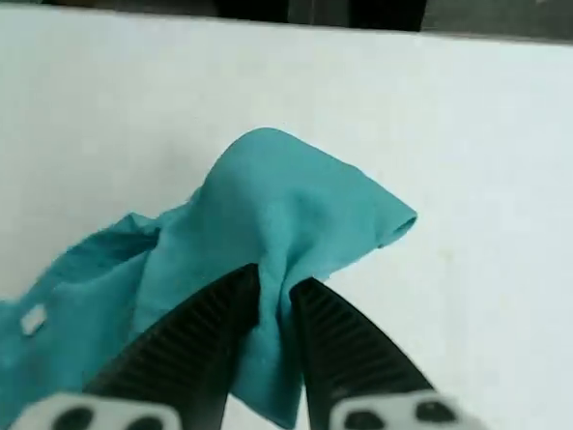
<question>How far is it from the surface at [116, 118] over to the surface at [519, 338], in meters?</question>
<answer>0.294</answer>
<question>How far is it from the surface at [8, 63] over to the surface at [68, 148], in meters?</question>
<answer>0.080</answer>
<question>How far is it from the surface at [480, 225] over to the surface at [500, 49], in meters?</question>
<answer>0.128</answer>
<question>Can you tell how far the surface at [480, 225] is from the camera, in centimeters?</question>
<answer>27.8</answer>
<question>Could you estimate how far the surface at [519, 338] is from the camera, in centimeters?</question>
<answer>26.2</answer>
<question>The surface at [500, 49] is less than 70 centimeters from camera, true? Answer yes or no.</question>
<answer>yes</answer>
